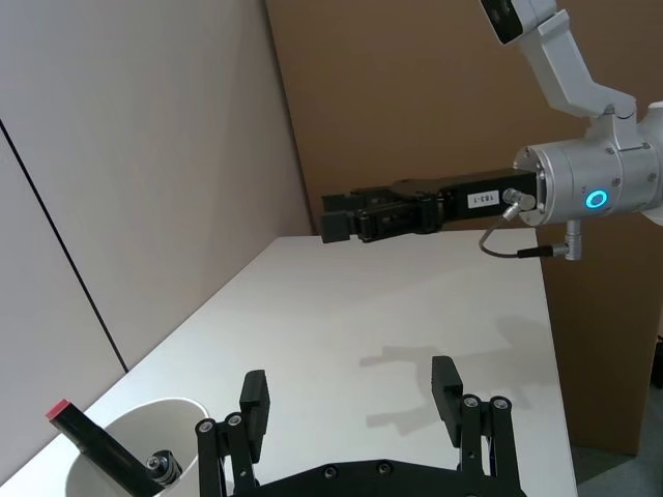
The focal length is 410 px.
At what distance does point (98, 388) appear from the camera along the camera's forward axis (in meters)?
0.493

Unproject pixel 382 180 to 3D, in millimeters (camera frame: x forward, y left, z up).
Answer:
(855, -102, 131)

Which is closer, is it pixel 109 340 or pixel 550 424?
pixel 550 424

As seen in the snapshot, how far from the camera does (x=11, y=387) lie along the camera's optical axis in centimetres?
40.6

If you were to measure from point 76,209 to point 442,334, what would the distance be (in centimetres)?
45.7

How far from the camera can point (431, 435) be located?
360 mm

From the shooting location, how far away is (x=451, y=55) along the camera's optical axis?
2.319 ft

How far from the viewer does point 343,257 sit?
29.49 inches

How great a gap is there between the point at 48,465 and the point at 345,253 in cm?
51.4

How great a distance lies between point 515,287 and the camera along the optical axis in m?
0.569

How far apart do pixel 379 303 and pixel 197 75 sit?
0.458 m

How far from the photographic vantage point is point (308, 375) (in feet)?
1.514

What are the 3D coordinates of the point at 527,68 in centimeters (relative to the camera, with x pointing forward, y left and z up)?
(67.5, -32.3, 29.2)

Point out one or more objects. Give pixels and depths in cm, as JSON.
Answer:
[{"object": "brown cardboard sheet", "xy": [435, 93], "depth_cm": 74.4}]

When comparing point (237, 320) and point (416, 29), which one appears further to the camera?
point (416, 29)

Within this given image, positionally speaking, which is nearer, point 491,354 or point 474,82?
point 491,354

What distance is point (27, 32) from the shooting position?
420 mm

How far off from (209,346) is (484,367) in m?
0.349
